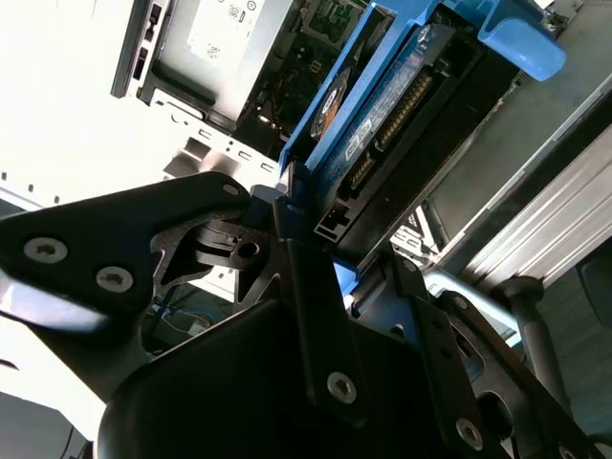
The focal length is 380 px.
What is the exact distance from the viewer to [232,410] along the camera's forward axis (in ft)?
0.200

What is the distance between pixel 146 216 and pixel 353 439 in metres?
0.062

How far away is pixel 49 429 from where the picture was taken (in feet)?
3.515

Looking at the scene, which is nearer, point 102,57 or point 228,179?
point 228,179

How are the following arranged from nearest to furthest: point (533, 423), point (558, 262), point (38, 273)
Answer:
point (38, 273) < point (533, 423) < point (558, 262)

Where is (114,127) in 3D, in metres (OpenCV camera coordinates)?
(-0.257, -0.135, 0.508)

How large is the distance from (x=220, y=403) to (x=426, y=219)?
1.415 ft

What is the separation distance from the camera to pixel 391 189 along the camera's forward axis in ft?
0.394

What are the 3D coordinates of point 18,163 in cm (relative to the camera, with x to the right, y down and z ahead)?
(-41.9, -9.5, 54.8)

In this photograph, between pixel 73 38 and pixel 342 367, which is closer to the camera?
pixel 342 367

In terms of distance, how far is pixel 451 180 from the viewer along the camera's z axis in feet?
1.510

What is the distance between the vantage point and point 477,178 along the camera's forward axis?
0.396m

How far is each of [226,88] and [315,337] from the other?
28.4cm

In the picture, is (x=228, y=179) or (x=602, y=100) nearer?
(x=228, y=179)

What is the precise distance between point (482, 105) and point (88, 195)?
598 mm

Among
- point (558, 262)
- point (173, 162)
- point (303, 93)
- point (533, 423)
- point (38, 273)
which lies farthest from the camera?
point (558, 262)

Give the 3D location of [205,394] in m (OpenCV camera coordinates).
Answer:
(-0.016, 0.027, 0.061)

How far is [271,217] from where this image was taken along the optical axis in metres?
0.115

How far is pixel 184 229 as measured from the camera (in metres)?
0.094

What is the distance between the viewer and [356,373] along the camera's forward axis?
7.2cm

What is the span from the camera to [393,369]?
0.085 meters

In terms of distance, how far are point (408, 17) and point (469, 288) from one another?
1.749 ft
